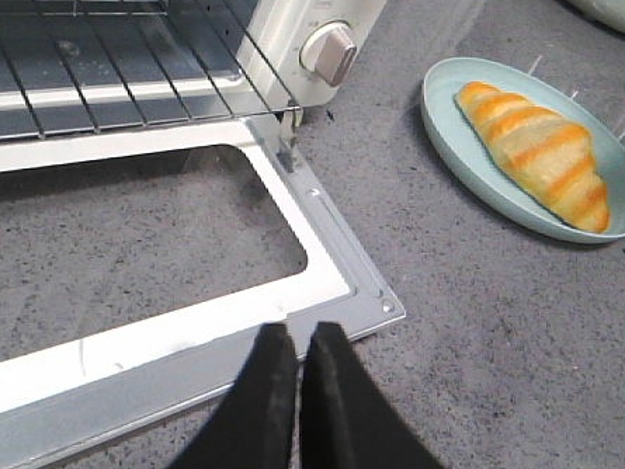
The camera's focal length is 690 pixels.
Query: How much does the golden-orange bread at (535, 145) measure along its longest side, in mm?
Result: 141 mm
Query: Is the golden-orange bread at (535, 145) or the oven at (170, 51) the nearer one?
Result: the oven
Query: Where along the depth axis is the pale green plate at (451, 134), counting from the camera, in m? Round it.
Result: 0.52 m
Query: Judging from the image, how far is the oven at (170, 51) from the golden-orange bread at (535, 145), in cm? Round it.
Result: 27 cm
